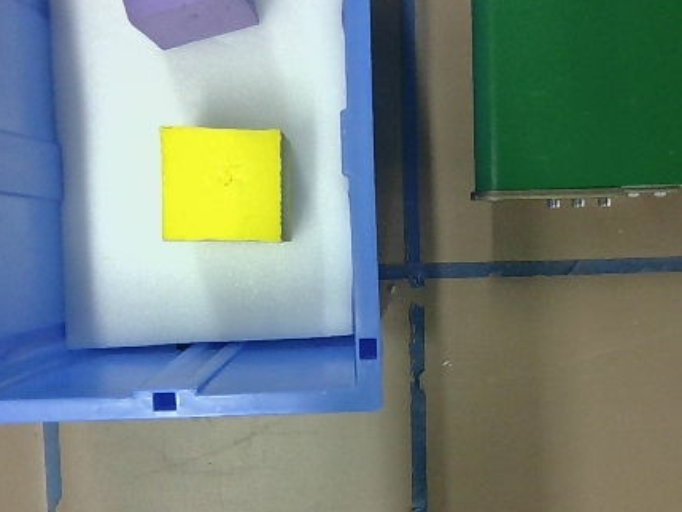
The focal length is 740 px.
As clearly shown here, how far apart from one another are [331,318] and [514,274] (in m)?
0.125

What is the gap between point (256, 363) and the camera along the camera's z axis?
409mm

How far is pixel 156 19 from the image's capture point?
399 millimetres

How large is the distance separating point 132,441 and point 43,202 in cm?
16.7

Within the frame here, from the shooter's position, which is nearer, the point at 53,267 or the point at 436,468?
the point at 53,267

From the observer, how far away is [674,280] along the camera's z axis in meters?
0.472

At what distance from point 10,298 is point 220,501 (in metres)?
0.195

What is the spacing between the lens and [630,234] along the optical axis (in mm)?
472

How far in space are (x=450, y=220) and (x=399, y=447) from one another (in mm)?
154

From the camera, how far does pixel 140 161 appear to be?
449mm

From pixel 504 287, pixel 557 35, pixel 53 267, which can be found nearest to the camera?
pixel 557 35

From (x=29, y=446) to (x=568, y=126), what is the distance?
39.6cm

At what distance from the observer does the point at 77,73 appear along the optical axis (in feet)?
1.474

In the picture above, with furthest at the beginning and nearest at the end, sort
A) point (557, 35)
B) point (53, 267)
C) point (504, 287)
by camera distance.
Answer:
point (504, 287) → point (53, 267) → point (557, 35)

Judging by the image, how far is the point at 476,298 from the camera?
1.568 ft

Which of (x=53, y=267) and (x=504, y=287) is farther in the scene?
(x=504, y=287)

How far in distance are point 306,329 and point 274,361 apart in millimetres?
43

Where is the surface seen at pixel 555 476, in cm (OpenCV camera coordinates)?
(14.4, 14.8, 48.0)

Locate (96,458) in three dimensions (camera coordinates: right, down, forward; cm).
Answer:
(-16.2, 13.5, 49.2)

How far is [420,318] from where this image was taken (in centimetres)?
48.0

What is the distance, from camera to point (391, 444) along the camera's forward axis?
0.484 meters

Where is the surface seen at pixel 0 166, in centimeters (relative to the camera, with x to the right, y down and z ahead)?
(-17.3, -4.6, 38.8)
